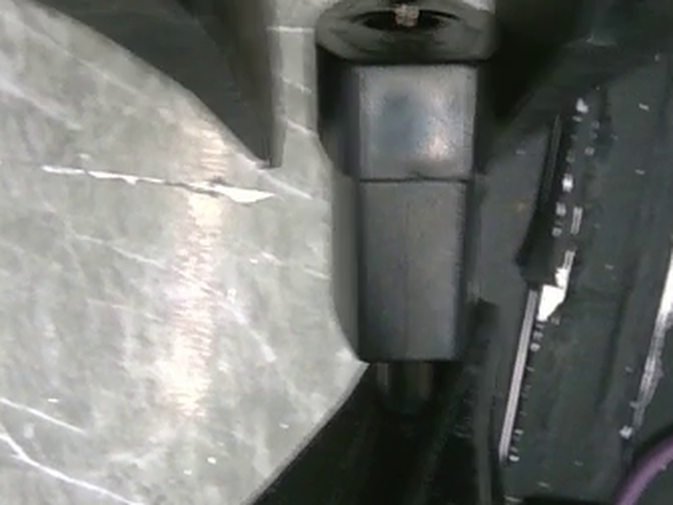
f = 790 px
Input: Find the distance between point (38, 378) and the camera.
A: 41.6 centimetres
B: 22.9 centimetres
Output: A
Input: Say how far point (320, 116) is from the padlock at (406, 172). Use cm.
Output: 1.5 centimetres
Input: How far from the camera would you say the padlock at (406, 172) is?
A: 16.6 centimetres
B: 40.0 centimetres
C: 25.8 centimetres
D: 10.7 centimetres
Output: D
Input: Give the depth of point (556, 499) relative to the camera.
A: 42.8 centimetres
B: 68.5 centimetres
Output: A
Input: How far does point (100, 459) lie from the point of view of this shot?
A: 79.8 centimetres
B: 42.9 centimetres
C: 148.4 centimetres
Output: B
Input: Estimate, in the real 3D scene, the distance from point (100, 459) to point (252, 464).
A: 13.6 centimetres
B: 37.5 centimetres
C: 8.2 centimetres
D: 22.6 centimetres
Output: C
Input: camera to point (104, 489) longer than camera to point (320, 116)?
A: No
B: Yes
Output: B
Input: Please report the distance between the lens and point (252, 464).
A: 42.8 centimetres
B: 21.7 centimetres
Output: A
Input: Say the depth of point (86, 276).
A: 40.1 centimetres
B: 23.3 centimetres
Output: A
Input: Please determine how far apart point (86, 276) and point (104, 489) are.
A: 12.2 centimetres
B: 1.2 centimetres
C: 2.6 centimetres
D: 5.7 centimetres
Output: A
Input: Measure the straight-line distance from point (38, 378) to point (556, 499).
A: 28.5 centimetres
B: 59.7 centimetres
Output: A
